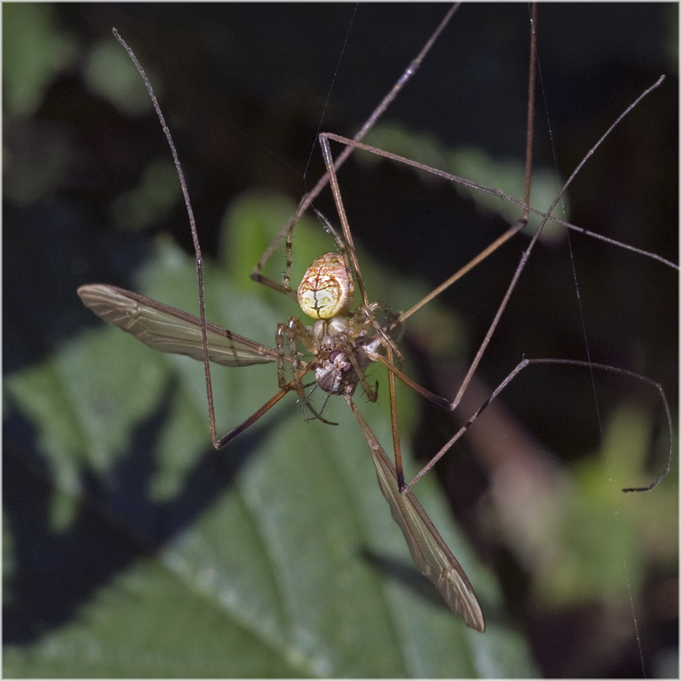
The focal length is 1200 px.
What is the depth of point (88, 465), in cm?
9.2
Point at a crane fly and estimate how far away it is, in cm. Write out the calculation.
Location: (329, 346)
Opposite edges: (117, 36), (483, 627)
Apparent size = sqrt((483 - 117)^2 + (627 - 36)^2) = 695 px
Real size: about 4.6 cm
Depth = focal length * real size / apparent size = 1200 * 4.6 / 695 = 7.9 cm
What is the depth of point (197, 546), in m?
0.092
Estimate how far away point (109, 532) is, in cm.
9.0
